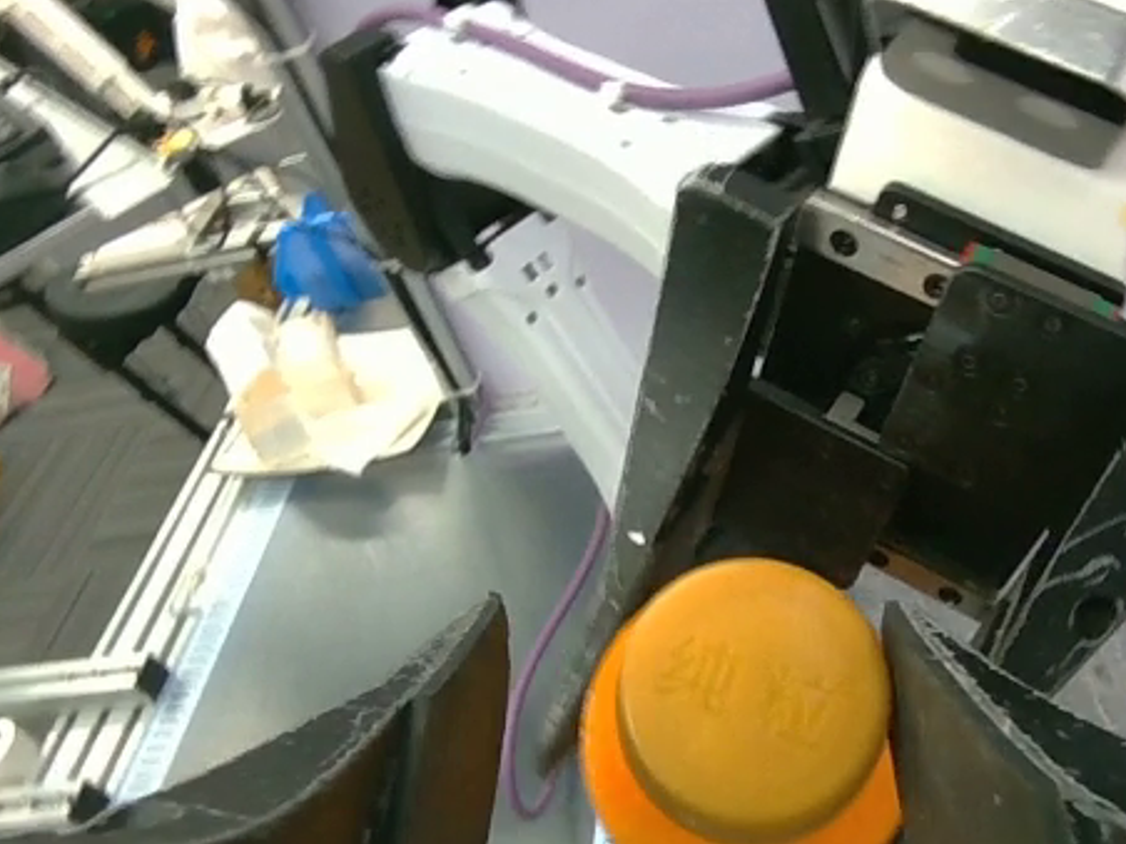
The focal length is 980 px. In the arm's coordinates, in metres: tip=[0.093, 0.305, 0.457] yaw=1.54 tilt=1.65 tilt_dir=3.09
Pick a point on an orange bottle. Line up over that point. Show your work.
Orange bottle: at (741, 703)
Where the gripper would land: (697, 628)
Offset right in the picture: about 0.007 m
Offset up in the picture: about -0.017 m
Picture right, in the arm's axes = (cos(yaw), sin(yaw)) = (cos(1.54), sin(1.54)) = (0.031, 1.000)
Picture up, in the arm's axes = (-sin(yaw), cos(yaw)) = (-1.000, 0.031)
Move = offset right * picture right + offset up * picture up = 0.007 * (0.031, 1.000) + (-0.017) * (-1.000, 0.031) = (0.017, 0.006) m
Target = tip + move = (0.093, 0.305) + (0.017, 0.006) = (0.110, 0.311) m
Length of the move = sqrt(0.017^2 + 0.006^2) = 0.018 m
Lined up before the move (within 0.02 m)? 0.018 < 0.02, so yes
